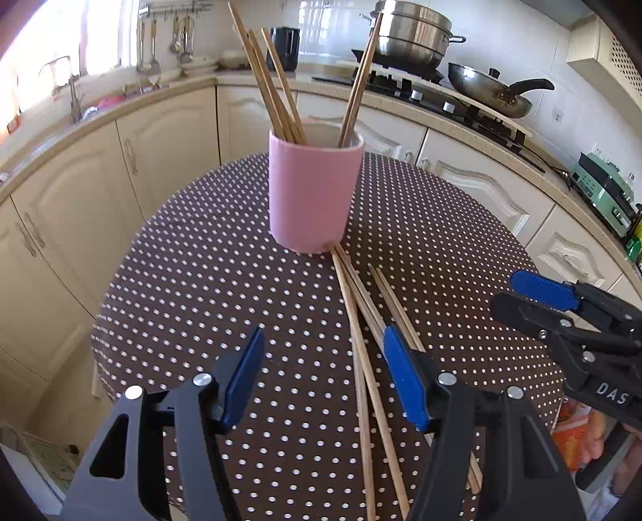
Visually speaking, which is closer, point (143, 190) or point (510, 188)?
point (510, 188)

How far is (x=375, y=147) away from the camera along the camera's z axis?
24.40 inches

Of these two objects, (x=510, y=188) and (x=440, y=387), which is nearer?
(x=440, y=387)

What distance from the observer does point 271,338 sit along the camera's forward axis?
0.180 m

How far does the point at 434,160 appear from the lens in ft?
1.818

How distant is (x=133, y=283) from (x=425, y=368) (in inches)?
9.71

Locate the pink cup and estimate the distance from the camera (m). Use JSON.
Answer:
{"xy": [313, 192], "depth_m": 0.189}

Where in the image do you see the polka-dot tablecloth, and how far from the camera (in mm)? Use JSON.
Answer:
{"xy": [201, 281], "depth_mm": 203}

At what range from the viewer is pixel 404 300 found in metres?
0.219

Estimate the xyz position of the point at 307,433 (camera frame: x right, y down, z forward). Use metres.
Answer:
(-0.010, 0.110, 0.137)

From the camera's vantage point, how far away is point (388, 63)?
21.73 inches

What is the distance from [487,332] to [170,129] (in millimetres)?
1016

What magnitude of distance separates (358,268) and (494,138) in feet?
2.225

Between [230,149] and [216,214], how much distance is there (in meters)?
0.833

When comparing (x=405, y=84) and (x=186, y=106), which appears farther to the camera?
(x=186, y=106)

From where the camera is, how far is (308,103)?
24.29 inches

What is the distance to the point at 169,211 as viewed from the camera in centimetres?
25.8

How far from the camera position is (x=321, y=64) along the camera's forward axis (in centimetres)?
97.0

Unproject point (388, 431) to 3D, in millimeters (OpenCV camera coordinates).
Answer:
(45, 112, 137)
